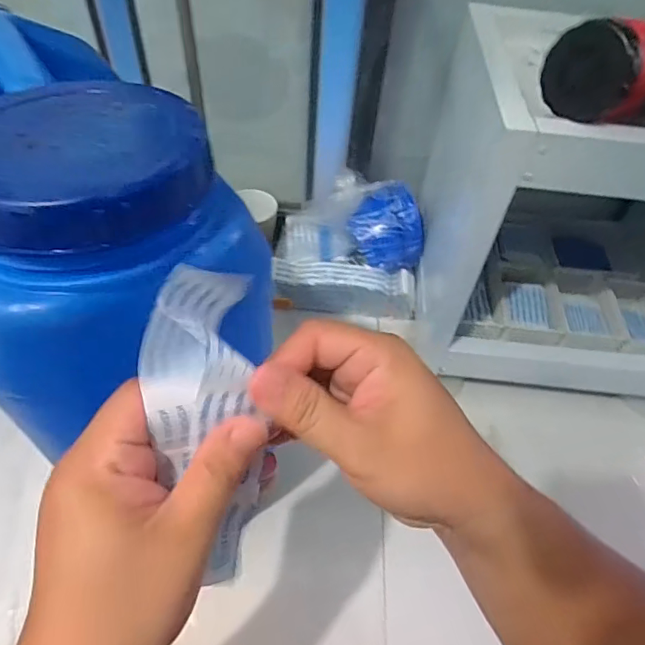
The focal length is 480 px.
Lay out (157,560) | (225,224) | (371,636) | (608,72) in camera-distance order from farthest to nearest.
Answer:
(371,636), (608,72), (225,224), (157,560)

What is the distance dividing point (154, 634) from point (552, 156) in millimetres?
431

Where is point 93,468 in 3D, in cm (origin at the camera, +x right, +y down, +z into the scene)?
(-9.3, 5.9, 19.7)

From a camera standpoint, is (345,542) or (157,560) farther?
(345,542)

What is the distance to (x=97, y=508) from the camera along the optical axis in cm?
19.3

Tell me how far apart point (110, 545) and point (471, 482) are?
15.6cm

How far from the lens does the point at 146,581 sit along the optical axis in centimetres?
19.2

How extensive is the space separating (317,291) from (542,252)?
341 mm

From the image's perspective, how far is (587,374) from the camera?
0.71 metres

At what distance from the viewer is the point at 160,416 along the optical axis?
21.3cm

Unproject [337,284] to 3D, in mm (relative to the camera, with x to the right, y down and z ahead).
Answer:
(21, -52, 665)

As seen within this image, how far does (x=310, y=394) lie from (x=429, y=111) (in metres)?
0.60

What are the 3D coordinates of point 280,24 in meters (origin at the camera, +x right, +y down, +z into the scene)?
(-0.051, -0.358, 0.582)

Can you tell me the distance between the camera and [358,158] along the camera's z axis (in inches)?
27.20

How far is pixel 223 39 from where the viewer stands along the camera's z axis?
59.2cm

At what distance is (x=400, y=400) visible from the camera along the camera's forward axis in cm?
22.7

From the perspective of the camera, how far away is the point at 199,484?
0.21m

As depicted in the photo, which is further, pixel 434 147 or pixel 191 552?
pixel 434 147

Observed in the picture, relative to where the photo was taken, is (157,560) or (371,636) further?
(371,636)

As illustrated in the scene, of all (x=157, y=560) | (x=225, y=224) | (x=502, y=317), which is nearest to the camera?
(x=157, y=560)

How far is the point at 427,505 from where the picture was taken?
0.721ft

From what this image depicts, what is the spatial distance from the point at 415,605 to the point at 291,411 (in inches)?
14.89

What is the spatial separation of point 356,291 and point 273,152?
0.24 meters
